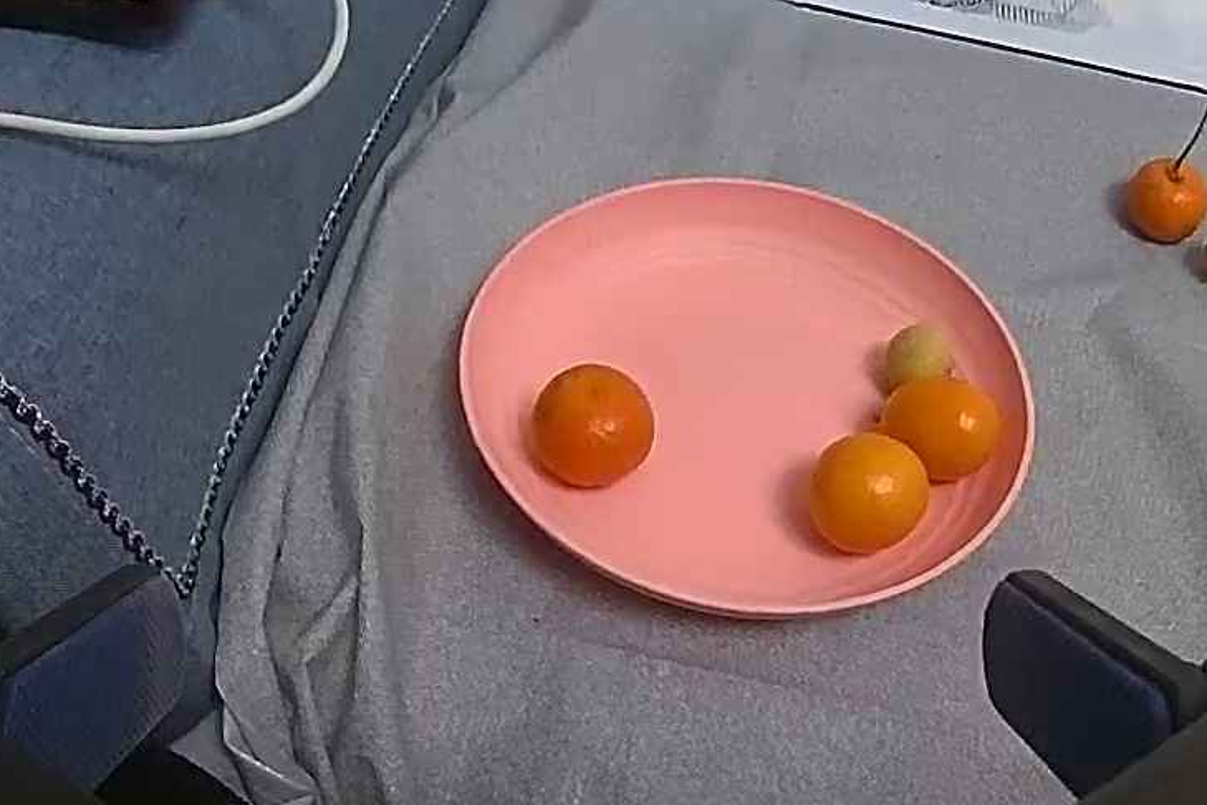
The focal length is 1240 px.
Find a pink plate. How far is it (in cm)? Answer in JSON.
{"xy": [709, 254], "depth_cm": 48.8}
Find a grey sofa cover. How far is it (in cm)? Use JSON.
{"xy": [792, 72], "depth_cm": 59.9}
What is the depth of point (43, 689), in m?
0.10
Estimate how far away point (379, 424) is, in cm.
40.3
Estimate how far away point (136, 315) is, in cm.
31.2
